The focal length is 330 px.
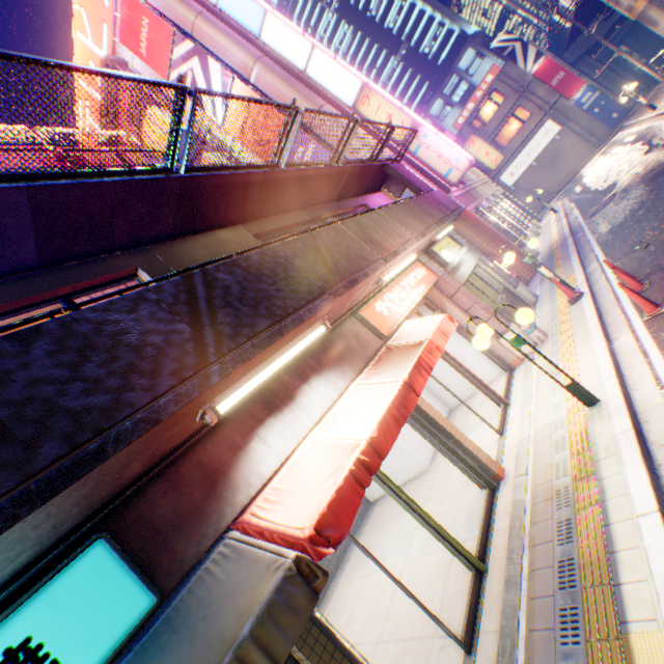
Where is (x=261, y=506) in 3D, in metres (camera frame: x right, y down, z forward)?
(-0.71, 1.78, 3.38)

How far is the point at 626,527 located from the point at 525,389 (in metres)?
4.48

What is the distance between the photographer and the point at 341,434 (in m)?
4.08

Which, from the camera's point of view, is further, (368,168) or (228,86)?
(228,86)

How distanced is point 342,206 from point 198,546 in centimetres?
971

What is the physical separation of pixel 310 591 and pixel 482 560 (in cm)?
369

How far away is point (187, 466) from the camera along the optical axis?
3.44 m

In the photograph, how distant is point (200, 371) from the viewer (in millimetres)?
2990

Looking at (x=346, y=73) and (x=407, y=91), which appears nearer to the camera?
(x=346, y=73)

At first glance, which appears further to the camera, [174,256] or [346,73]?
[346,73]

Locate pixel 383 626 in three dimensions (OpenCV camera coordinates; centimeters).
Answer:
(91, 519, 586)

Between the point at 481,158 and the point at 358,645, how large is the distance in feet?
102

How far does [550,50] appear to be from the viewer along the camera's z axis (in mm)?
41781

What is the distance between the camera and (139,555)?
9.26 ft

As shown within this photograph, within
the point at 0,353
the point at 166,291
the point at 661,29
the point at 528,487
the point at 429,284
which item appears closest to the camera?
the point at 0,353

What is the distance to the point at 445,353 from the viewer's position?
824 centimetres

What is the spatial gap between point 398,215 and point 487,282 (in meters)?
5.07

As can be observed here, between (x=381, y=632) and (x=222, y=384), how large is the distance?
226 inches

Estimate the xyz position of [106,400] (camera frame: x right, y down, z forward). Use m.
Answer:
(-1.67, 0.51, 2.46)

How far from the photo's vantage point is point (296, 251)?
5.01m

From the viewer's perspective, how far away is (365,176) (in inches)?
437

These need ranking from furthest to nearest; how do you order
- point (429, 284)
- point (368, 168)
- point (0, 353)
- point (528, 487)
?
point (368, 168) > point (429, 284) > point (528, 487) > point (0, 353)

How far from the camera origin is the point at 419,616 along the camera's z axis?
17.3ft
